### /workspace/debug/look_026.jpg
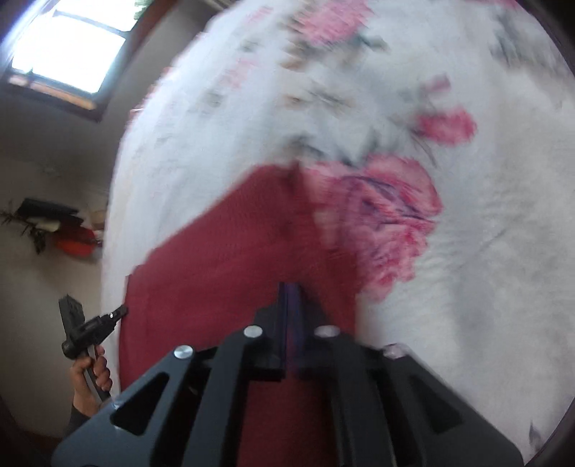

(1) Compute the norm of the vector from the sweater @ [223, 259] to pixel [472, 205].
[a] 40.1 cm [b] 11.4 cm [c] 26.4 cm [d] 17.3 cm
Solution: [d]
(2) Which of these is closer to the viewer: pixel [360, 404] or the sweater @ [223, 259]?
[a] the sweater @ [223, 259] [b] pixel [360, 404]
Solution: [b]
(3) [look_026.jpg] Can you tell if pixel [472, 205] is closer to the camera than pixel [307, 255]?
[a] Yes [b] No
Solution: [a]
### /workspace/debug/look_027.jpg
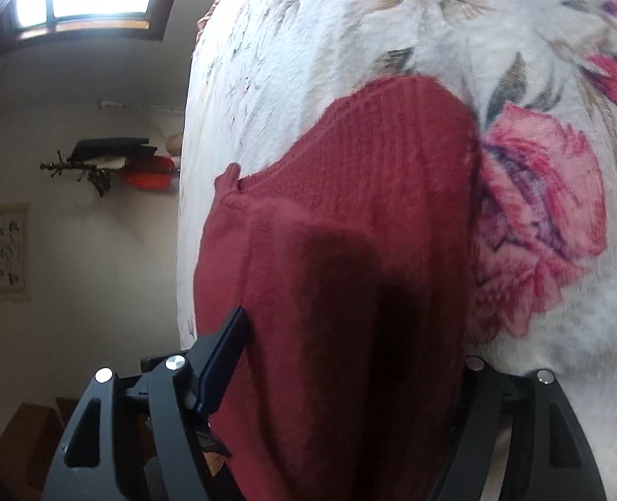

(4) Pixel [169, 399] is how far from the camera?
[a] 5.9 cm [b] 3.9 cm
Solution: [a]
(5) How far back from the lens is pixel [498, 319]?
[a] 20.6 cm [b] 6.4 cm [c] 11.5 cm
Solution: [b]
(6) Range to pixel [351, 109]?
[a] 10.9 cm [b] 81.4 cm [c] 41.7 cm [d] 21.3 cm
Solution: [a]
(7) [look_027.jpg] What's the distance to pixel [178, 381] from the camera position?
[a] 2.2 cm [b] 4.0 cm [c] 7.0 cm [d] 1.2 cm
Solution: [c]
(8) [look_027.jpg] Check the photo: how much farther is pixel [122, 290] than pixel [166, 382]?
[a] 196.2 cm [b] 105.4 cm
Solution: [a]
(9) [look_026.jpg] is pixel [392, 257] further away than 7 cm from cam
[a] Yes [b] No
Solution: [a]
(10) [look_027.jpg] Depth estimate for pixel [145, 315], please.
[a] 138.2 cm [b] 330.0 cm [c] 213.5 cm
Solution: [c]
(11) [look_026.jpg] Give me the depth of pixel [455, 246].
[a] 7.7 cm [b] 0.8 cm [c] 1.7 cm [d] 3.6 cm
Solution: [a]
